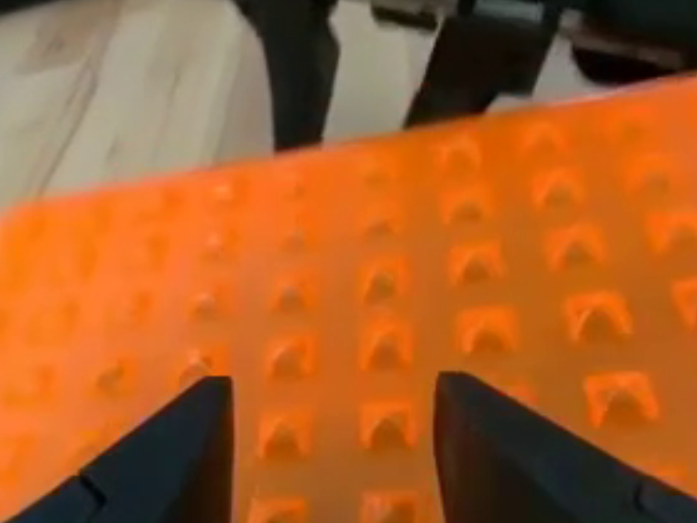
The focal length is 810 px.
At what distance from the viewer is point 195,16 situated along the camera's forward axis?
0.44m

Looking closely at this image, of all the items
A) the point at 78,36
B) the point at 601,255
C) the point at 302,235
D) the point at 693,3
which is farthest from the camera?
the point at 78,36

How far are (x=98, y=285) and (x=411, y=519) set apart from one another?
0.279 ft

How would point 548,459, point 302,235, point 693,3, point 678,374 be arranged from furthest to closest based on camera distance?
point 693,3 > point 302,235 > point 678,374 > point 548,459

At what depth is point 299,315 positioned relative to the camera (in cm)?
14.8

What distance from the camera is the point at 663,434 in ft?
0.39

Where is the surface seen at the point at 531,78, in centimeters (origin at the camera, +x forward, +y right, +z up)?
(23.8, 5.2, 5.2)

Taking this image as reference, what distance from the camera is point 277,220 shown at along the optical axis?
16.9 centimetres

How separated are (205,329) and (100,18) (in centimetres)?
37.8

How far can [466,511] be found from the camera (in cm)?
9.4

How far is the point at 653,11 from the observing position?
0.708ft

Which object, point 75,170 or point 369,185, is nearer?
point 369,185

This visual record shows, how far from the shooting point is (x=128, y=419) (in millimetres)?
136

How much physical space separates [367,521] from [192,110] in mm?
271

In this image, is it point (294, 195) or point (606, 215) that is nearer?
point (606, 215)

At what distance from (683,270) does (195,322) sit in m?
0.09

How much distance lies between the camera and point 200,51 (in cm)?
40.2

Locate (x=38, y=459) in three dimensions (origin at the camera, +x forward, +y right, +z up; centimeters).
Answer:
(13.3, -5.3, -3.4)

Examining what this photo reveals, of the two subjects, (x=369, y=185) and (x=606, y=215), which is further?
(x=369, y=185)

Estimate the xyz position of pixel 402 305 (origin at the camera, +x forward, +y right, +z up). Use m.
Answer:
(0.145, 0.009, -0.008)

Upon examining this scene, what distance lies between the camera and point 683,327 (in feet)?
0.42

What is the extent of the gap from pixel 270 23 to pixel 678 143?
126mm
